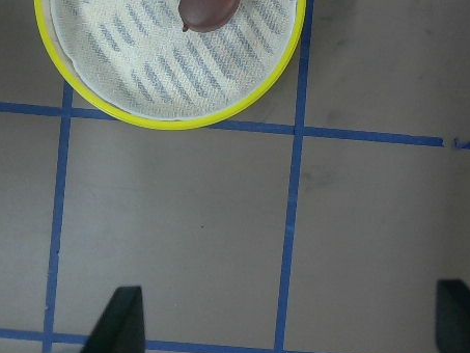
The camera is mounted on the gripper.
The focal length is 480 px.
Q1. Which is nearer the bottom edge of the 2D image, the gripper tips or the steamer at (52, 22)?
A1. The gripper tips are nearer the bottom of the 2D image than the steamer at (52, 22).

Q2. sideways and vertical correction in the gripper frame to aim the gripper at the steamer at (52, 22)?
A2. Move 18.0cm to the left and 11.4cm up.

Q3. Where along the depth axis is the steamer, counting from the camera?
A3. The camera is 40.5cm from the steamer.

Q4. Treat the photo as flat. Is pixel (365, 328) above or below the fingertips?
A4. Pixel (365, 328) appears below the fingertips in the photo.

